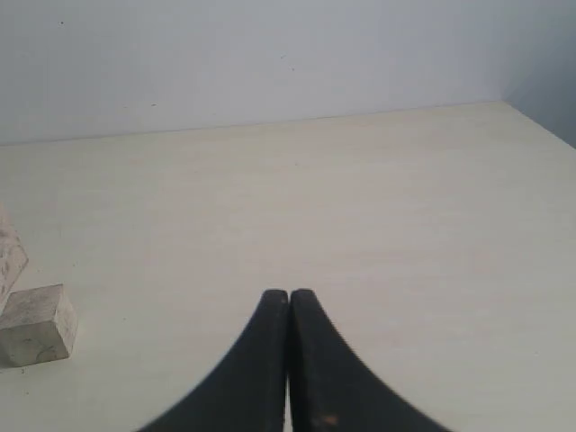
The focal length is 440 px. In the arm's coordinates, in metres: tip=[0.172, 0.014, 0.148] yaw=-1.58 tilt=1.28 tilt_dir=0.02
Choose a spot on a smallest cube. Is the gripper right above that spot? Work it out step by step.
Smallest cube: pixel (35, 325)
Where the gripper would land: below the picture
Error right in the picture ≈ -0.182 m
Error up in the picture ≈ 0.118 m
Picture right, in the arm's axes = (cos(yaw), sin(yaw)) = (cos(-1.58), sin(-1.58)) = (-0.009, -1.000)
Picture up, in the arm's axes = (-sin(yaw), cos(yaw)) = (1.000, -0.009)
Move = error right × picture right + error up × picture up = -0.182 × (-0.009, -1.000) + 0.118 × (1.000, -0.009) = (0.120, 0.181) m
Goal = tip + move = (0.172, 0.014) + (0.120, 0.181) = (0.292, 0.195) m
Length of the move = √(0.120² + 0.181²) = 0.217 m
Lined up (within 0.02 m)? 0.217 ≥ 0.02, so no
